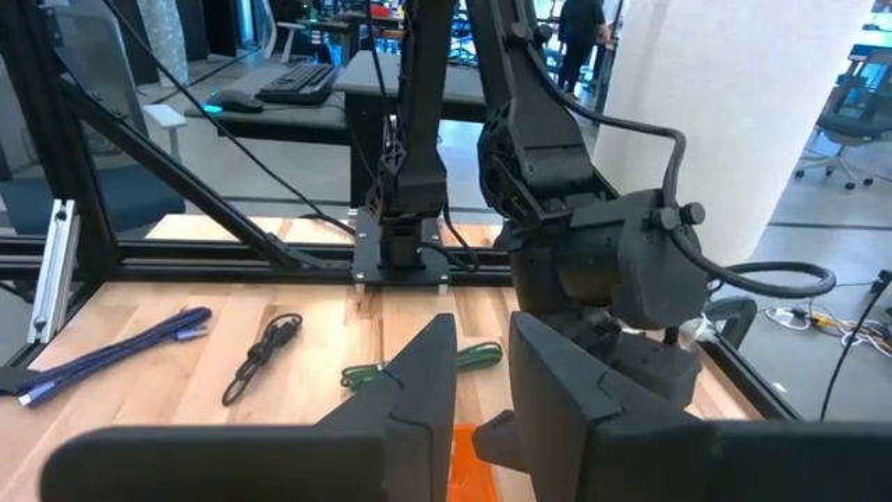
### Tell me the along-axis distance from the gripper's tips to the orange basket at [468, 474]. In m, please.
0.162m.

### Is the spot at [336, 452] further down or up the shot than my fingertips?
Down.

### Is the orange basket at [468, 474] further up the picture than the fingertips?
No.

